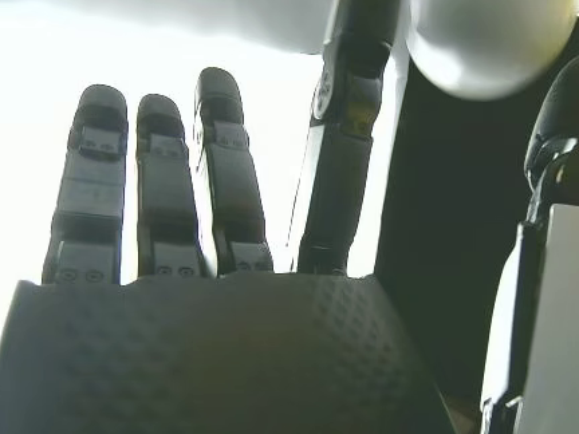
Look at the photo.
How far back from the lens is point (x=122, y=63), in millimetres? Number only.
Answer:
396
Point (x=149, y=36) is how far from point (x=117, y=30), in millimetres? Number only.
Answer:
27
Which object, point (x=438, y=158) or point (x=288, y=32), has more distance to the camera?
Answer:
point (x=438, y=158)
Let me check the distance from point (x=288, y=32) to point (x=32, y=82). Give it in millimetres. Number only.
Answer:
252
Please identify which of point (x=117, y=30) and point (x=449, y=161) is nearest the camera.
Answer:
point (x=117, y=30)
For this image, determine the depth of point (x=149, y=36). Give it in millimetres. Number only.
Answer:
405
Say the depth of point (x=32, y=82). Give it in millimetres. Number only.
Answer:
363
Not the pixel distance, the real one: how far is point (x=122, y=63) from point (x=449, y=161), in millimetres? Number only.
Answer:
474
